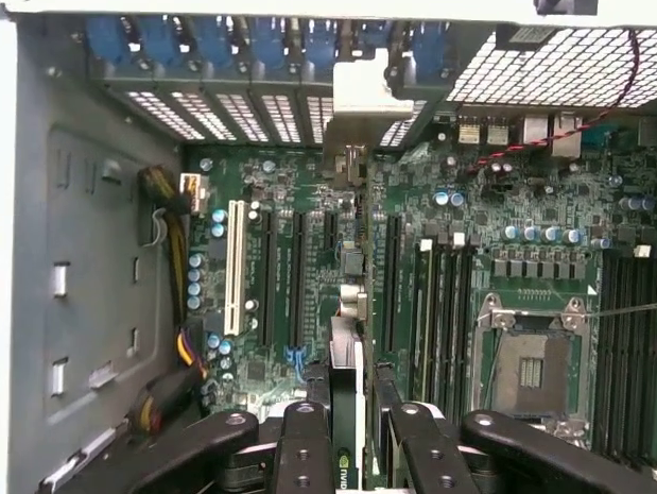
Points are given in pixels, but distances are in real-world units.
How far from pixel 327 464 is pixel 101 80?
0.562ft

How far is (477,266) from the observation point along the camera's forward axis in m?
0.275

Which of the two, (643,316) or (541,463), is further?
(643,316)

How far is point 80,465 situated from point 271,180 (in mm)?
185

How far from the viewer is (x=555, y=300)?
10.81 inches

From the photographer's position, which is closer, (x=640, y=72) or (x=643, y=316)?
(x=640, y=72)

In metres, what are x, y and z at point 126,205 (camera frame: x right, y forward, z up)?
(-0.102, 0.210, 0.021)

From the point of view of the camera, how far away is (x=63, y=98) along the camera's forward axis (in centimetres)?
15.7

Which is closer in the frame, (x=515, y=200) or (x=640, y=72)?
(x=640, y=72)

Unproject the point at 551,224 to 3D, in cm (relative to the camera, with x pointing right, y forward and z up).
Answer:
(14.7, 27.5, 1.5)

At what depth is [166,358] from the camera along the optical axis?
26.2 centimetres

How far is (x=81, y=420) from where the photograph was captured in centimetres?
17.5

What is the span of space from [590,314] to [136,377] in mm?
278

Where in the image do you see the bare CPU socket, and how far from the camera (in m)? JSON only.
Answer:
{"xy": [529, 367], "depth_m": 0.274}

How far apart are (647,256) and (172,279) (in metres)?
0.299

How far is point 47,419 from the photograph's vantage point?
0.154 m

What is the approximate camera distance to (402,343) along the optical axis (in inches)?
10.82

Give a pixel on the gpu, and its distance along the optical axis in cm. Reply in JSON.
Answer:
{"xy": [348, 345], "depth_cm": 14.5}

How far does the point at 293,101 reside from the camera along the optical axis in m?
0.191
